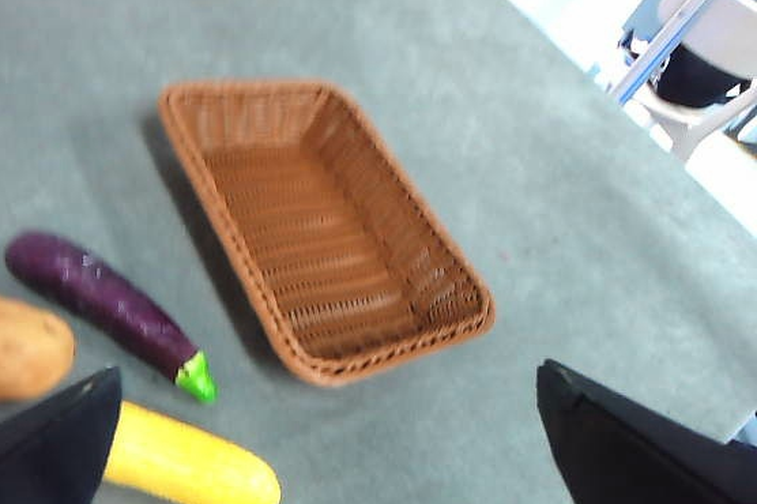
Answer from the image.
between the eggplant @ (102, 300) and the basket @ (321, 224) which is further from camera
the basket
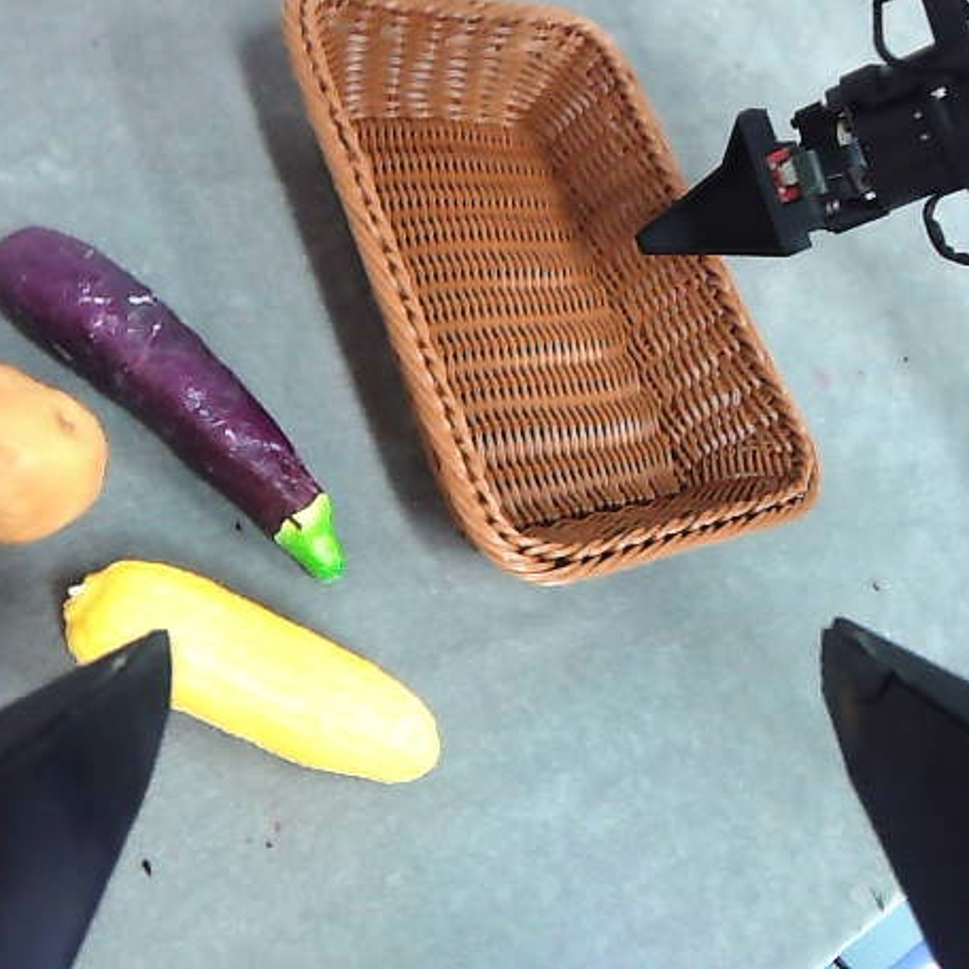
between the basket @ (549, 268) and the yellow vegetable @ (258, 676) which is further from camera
the basket
